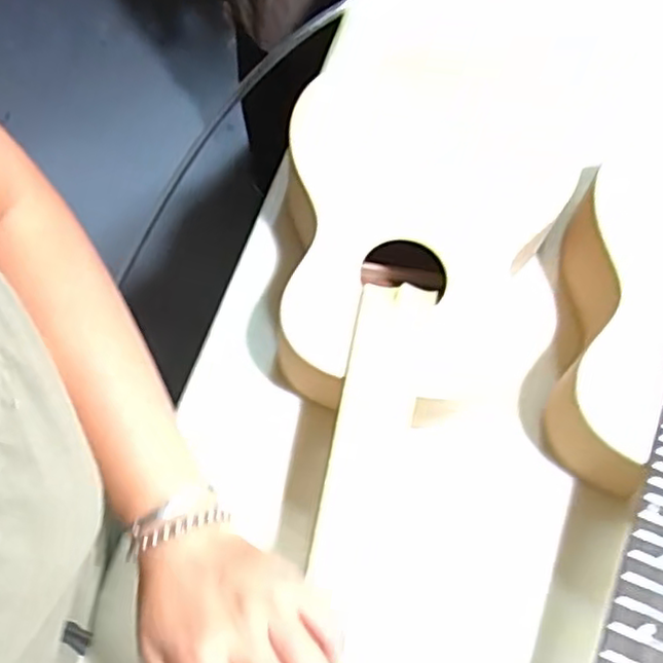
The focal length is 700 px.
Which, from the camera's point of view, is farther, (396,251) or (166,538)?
(396,251)

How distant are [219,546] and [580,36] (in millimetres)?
622

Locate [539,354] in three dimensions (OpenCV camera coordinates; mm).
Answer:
(151, 20, 547)

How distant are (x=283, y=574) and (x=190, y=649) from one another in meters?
0.058

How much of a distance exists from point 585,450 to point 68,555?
14.69 inches

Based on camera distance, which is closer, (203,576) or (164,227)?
(203,576)

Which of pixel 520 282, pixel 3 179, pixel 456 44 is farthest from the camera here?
pixel 456 44

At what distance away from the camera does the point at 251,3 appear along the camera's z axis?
1.109m

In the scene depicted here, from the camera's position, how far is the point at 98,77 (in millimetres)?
1904

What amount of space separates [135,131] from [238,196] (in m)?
0.469

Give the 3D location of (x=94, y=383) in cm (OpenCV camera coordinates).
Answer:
(-12.0, 2.7, 34.0)

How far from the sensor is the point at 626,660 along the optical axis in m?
0.384

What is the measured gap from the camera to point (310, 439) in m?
0.493

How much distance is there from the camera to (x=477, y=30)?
75.1 centimetres

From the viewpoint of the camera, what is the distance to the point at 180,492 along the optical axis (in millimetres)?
341

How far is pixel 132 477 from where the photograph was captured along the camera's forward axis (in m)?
0.334

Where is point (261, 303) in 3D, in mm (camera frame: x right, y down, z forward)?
(-55, -19, 533)

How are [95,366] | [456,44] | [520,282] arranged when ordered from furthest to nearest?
[456,44] > [520,282] > [95,366]

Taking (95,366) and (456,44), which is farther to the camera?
(456,44)

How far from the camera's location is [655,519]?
42.0cm

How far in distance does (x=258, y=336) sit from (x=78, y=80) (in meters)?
1.689

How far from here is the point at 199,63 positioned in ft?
5.766

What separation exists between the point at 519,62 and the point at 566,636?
1.760ft
